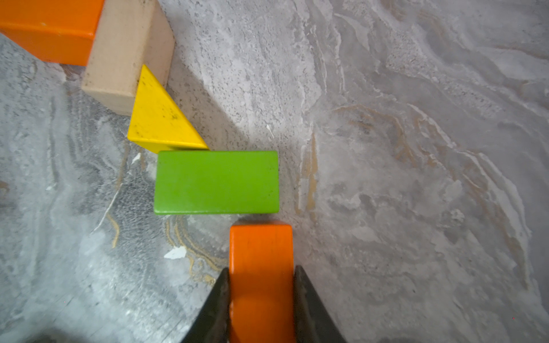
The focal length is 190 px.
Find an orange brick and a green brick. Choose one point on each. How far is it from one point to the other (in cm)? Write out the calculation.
Orange brick: pixel (262, 248), depth ~ 8.4 cm
Green brick: pixel (206, 181), depth ~ 9.5 cm
Offset in the image plane ~ 3.8 cm
Depth offset = 9.5 - 8.4 = 1.1 cm
Total distance = sqrt(offset in the image plane**2 + depth offset**2) = sqrt(3.8**2 + 1.1**2) = 4.0 cm
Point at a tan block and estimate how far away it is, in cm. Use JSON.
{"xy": [134, 42], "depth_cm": 10.7}
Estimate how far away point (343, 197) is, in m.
0.125
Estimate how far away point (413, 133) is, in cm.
13.5
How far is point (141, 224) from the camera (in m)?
0.118
